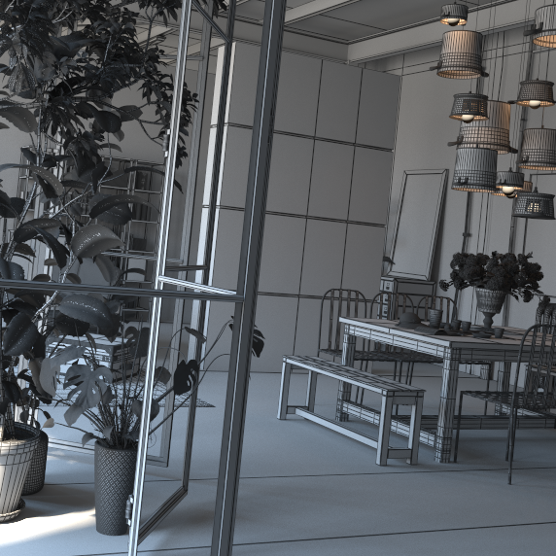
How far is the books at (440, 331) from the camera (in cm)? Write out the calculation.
Opposite edges: (416, 327), (461, 335)
Actual size ~ 31.7 cm
Apparent size = sqrt((461 - 416)**2 + (335 - 327)**2) = 46 px
Focal length ~ 860 px
Depth = focal length * actual size / apparent size = 860 * 31.7 / 46 = 592.7 cm
